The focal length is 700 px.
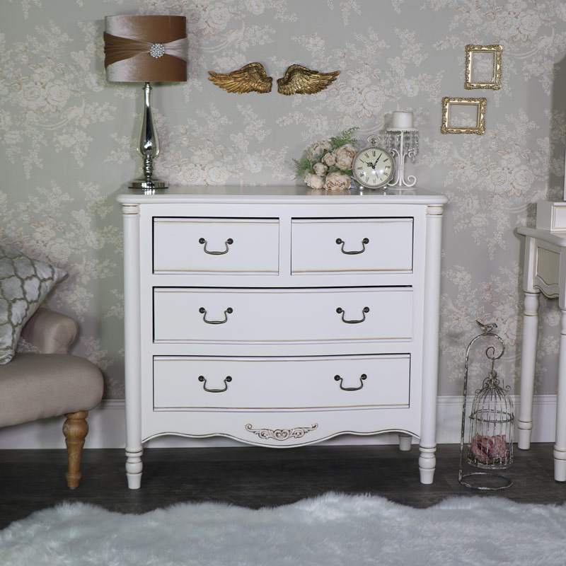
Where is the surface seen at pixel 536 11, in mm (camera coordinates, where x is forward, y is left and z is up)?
(2834, -1030, 1102)

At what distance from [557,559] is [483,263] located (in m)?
1.29

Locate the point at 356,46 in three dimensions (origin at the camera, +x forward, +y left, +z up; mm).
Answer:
(2816, -296, 955)

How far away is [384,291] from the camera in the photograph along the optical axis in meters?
2.44

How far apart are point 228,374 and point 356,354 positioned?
0.46 metres

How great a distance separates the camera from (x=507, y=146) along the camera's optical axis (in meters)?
2.91

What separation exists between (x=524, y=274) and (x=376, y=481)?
1.04 meters

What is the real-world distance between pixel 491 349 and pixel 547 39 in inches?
51.5

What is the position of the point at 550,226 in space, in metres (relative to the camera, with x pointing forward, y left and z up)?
(2.71, -1.04, 0.22)

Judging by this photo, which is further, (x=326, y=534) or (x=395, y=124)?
(x=395, y=124)

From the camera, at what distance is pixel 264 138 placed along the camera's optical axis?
2.85 m

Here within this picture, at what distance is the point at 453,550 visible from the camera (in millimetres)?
2119

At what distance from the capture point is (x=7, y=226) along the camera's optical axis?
2.85 metres

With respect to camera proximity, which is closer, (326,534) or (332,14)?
(326,534)

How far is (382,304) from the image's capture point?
2443 mm

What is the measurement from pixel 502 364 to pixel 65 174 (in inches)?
79.5

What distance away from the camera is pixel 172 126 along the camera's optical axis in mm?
2832

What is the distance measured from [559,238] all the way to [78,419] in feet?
6.12

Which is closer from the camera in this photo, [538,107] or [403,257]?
[403,257]

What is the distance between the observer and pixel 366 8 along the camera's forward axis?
279 cm

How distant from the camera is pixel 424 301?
2461 mm
